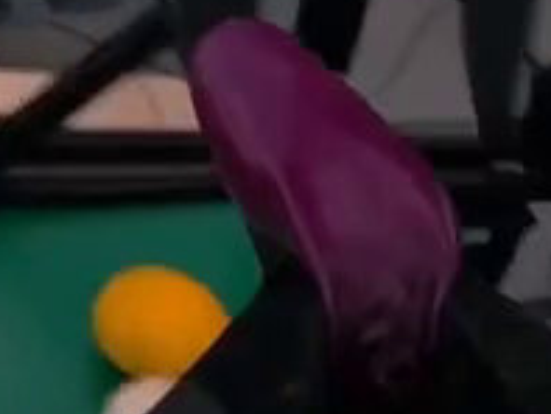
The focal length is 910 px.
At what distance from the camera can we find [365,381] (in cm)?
9.8

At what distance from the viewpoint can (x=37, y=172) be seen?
59.5 centimetres

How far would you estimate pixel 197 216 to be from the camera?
0.614m

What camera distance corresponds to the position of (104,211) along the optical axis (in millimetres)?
600

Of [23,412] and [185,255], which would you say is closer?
[23,412]

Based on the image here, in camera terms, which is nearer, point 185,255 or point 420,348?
point 420,348

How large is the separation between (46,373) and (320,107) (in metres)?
0.398

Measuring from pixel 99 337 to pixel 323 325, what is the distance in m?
0.394

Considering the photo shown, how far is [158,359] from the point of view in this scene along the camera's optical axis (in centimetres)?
44.9

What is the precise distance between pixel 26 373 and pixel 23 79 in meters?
0.315

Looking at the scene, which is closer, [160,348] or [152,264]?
[160,348]

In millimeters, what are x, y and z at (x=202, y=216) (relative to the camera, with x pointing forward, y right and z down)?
(616, -49, 6)

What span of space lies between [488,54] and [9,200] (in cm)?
49.1

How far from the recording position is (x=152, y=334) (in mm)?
452

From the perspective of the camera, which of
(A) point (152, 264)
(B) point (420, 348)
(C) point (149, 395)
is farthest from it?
(A) point (152, 264)

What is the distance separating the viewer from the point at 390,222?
0.342ft

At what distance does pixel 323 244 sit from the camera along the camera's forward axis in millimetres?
103

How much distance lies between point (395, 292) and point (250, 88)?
3.2cm

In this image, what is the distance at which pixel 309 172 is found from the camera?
107 mm

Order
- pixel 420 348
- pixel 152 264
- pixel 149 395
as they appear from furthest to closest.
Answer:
pixel 152 264 → pixel 149 395 → pixel 420 348

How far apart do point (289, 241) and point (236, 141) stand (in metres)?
0.015

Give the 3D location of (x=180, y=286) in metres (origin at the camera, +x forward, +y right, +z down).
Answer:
(0.471, -0.048, 0.040)

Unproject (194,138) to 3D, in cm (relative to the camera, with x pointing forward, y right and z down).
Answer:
(66.5, -5.9, -5.1)
